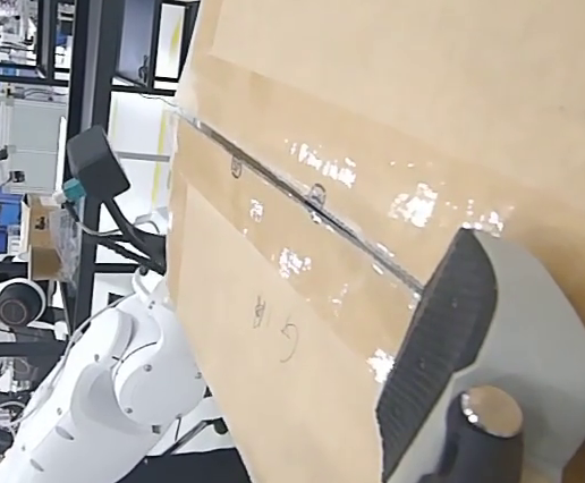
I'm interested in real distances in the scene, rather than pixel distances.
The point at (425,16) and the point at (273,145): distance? 8.5 cm
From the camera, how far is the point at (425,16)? 14.7 cm
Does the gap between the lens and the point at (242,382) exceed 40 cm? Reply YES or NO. NO
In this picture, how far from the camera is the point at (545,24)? 11.9 cm
